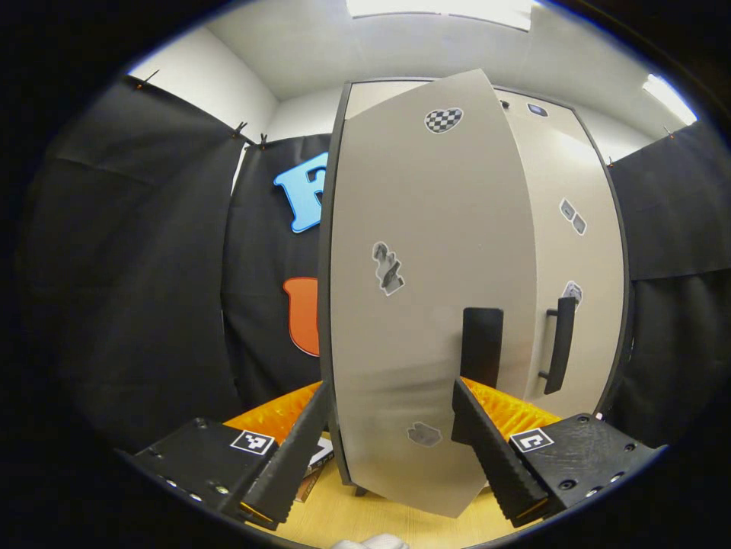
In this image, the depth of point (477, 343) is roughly 18.5 cm.
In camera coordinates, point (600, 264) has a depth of 22.0 cm.
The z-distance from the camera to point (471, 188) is 20.1 cm.
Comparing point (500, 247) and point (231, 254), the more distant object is point (231, 254).
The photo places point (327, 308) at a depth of 30.0 cm.
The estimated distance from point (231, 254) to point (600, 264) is 104.4 cm.
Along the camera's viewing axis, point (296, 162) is 87.5 cm out.
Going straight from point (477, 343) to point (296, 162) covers 98.5 cm.
